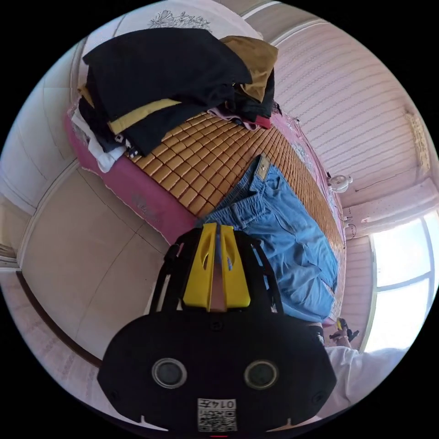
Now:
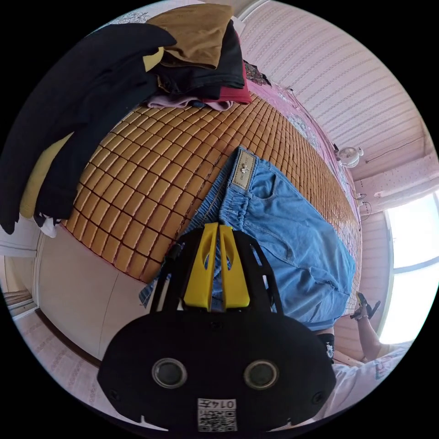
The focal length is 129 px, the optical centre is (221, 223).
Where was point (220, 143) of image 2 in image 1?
[249, 151]
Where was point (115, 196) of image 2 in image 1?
[187, 157]
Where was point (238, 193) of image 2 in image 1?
[260, 180]
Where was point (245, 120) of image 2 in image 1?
[264, 140]
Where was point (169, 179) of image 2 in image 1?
[222, 161]
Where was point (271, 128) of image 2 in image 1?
[280, 150]
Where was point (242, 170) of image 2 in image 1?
[262, 168]
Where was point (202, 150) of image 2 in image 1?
[238, 153]
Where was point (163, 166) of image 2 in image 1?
[219, 153]
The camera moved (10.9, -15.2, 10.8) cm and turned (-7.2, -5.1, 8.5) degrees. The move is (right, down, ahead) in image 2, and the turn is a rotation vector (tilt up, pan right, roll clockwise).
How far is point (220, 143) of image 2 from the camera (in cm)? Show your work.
Match in image 1: (249, 151)
Lens distortion: too large to triangulate
Depth by eye: about 30.7 cm
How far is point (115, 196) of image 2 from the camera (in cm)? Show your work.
Match in image 1: (187, 157)
Lens distortion: too large to triangulate
Depth by eye: about 19.1 cm
